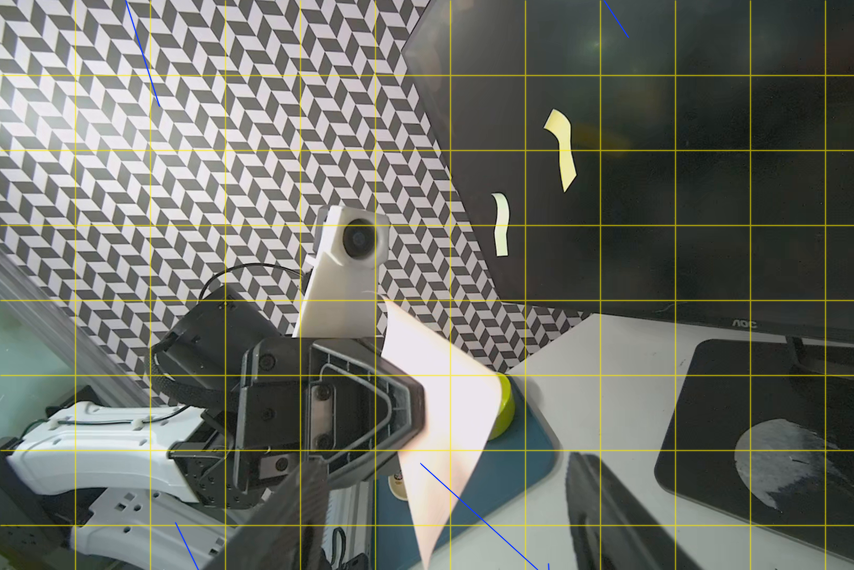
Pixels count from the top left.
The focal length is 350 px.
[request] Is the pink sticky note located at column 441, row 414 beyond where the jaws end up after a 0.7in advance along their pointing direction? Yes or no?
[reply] yes
